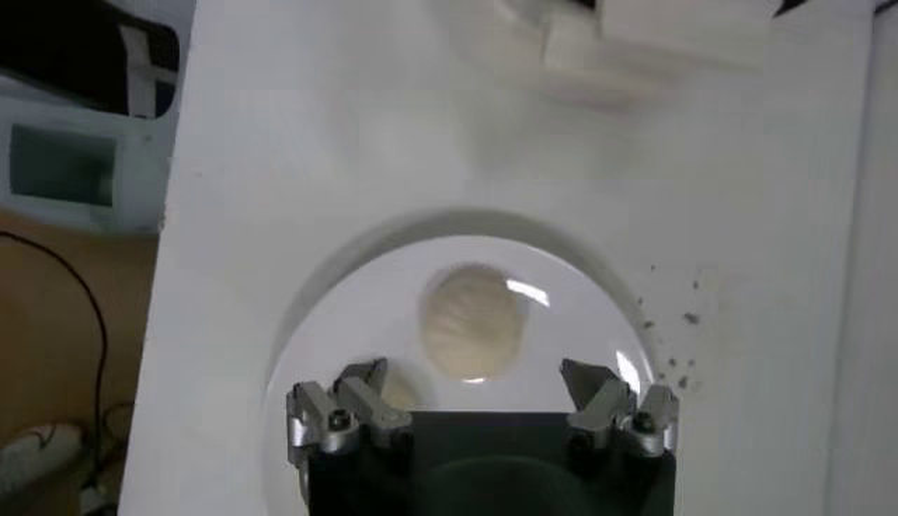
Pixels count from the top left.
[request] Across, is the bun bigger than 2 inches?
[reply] Yes
